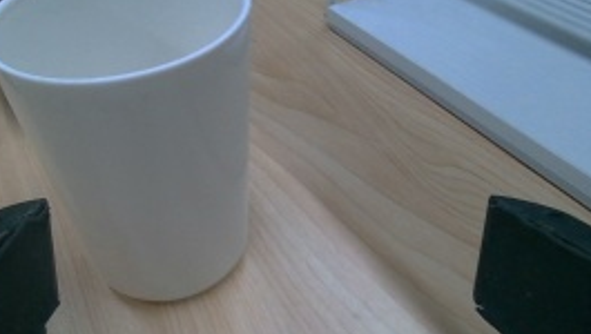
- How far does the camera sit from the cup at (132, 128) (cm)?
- approximately 11.9 centimeters
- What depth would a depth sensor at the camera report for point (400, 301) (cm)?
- approximately 18.6 centimeters
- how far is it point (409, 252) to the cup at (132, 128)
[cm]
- approximately 12.7 centimeters
